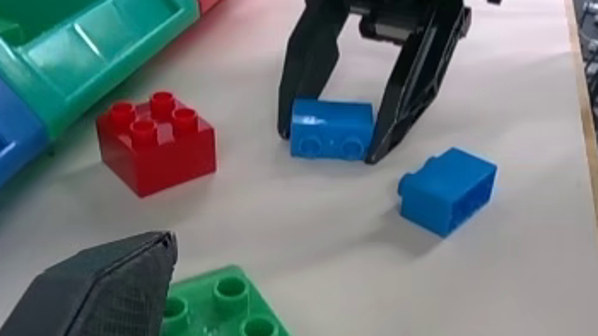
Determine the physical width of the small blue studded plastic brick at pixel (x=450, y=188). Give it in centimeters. Looks like 2.4 cm.
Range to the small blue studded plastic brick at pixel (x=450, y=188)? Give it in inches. That's 8.8 in.
